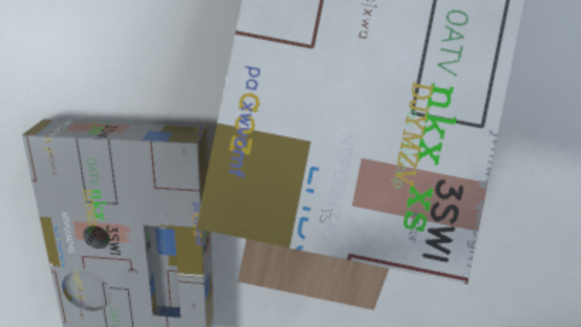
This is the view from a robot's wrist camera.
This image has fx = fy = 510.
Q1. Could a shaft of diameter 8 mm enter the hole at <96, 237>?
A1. yep

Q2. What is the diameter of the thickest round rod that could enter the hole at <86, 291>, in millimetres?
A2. approx. 30 mm

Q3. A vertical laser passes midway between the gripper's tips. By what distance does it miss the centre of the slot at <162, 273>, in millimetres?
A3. approx. 104 mm

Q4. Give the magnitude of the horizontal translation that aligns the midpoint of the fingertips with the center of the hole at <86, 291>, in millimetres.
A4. approx. 153 mm

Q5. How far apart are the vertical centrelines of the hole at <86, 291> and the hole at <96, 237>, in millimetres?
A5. approx. 40 mm

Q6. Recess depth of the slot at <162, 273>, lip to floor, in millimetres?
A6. approx. 9 mm

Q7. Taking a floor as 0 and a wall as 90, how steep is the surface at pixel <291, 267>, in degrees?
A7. approx. 0 degrees

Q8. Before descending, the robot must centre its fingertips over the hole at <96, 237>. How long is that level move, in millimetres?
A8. approx. 127 mm

